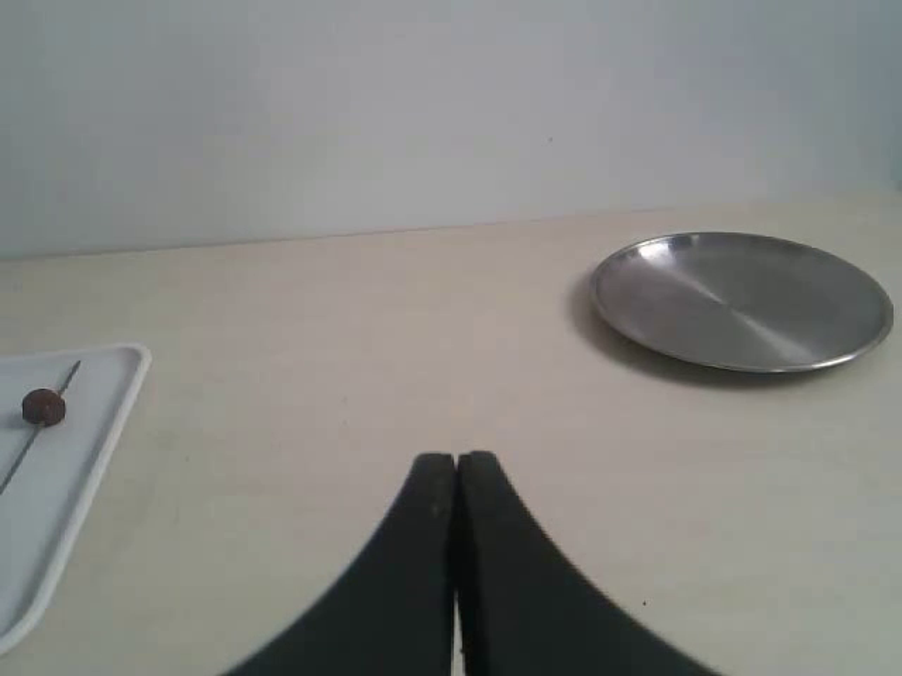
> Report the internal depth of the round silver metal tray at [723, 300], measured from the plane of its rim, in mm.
13 mm
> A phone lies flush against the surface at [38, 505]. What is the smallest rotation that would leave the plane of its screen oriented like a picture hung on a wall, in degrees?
89°
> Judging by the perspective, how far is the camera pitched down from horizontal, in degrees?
33°
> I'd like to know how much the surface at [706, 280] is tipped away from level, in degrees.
4°
